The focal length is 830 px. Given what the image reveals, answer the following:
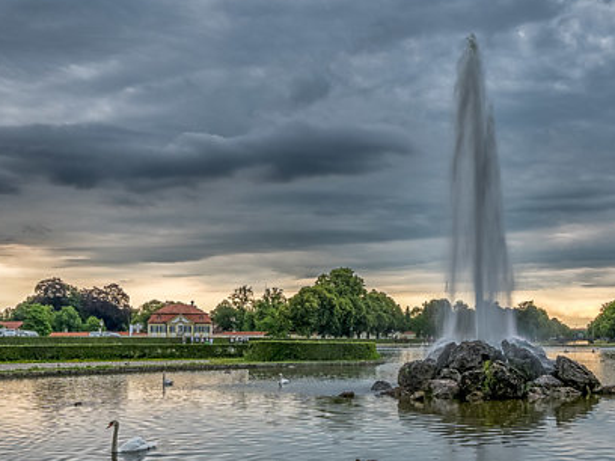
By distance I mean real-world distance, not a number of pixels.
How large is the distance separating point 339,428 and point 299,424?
7.70ft

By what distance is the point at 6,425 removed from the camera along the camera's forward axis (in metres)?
37.9

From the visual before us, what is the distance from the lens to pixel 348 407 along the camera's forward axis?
43227 mm

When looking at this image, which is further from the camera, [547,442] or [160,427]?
[160,427]

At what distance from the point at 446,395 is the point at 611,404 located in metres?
8.77

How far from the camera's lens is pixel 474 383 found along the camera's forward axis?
45.0 metres

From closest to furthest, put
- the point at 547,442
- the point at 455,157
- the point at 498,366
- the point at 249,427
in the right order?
the point at 547,442
the point at 249,427
the point at 498,366
the point at 455,157

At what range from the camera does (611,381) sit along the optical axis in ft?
198

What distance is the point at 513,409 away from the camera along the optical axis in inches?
1610

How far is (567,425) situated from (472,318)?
20925mm

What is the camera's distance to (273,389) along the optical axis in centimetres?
5492

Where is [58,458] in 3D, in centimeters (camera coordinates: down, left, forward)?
(717, 754, 2920)

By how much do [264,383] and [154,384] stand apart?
7116 mm

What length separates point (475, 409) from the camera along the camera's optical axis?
41.4 m

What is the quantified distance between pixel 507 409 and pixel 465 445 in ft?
38.4

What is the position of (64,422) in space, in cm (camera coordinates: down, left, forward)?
(801, 979, 3865)

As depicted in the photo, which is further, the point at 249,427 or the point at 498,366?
the point at 498,366

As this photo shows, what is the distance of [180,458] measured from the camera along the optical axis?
94.6ft

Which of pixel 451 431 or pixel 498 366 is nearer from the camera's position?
pixel 451 431

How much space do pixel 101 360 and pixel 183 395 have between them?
35237 millimetres

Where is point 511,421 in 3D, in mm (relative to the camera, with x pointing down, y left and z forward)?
(8475, -9019, 36218)

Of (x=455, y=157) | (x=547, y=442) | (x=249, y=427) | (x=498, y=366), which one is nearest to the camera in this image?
(x=547, y=442)

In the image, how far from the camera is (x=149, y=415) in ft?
136
